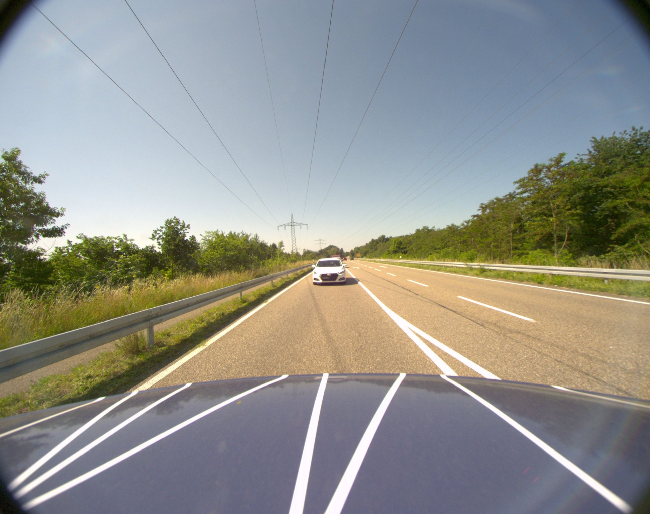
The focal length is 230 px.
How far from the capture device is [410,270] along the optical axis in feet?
73.1

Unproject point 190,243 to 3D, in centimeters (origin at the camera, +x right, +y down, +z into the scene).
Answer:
(-957, -114, 1606)

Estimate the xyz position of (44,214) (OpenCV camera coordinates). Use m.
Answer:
(-13.52, -2.14, 10.94)

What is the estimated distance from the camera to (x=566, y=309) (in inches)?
246

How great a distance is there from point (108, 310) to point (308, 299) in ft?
19.9

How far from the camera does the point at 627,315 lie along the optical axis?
17.9 feet

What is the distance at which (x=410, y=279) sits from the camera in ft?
48.8

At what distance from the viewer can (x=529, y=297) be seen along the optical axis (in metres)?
7.95

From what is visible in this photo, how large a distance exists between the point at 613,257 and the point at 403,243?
45.7m

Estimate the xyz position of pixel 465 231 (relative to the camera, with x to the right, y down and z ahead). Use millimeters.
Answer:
(22115, -4473, 36332)

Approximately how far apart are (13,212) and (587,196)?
35.5 meters

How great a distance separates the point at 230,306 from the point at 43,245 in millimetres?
11322

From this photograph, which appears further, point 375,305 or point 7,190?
point 7,190

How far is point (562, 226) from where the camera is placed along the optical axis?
59.8 feet

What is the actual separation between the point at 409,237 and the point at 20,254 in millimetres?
59605

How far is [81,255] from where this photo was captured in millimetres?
13053

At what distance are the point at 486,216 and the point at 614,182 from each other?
417 inches

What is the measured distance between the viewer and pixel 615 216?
65.0ft

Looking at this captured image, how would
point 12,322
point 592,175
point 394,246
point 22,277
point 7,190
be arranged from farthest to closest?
point 394,246 → point 592,175 → point 22,277 → point 7,190 → point 12,322

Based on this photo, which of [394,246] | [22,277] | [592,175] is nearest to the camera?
[22,277]

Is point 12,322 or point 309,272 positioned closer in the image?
point 12,322

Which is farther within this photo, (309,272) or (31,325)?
(309,272)

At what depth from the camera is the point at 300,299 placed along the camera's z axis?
9221 mm
